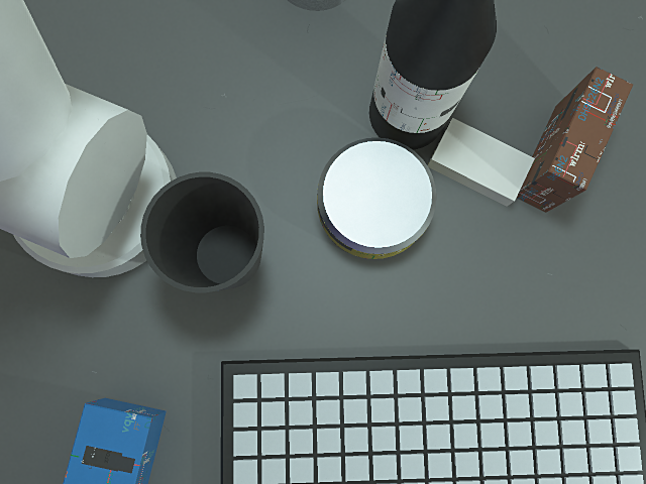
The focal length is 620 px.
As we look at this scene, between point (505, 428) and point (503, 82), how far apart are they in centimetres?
26.4

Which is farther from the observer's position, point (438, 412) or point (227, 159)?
point (227, 159)

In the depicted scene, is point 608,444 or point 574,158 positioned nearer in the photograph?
point 574,158

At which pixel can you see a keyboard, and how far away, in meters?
[437, 419], 0.426 meters

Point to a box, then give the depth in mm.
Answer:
(574, 140), 401 mm

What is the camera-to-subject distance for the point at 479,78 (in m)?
0.484

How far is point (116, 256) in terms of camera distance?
42.3 cm

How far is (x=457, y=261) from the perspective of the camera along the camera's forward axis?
461 millimetres

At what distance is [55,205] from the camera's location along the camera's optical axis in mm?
304

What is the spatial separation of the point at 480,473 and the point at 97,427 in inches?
10.19

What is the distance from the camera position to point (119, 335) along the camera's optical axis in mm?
450

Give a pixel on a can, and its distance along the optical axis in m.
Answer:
[375,198], 0.432 m

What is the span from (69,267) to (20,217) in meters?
0.115

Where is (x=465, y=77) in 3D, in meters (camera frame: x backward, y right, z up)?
(-0.351, 0.082, 0.095)

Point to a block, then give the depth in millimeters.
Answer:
(480, 162), 454 millimeters

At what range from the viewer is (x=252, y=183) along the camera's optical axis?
469 mm

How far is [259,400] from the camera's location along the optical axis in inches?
16.92

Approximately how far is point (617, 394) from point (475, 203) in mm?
169

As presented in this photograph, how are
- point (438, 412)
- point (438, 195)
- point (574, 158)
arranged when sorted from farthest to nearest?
point (438, 195)
point (438, 412)
point (574, 158)

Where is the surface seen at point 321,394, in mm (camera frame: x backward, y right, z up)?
(-428, -1, -106)

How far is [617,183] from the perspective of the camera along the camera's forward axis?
472 mm
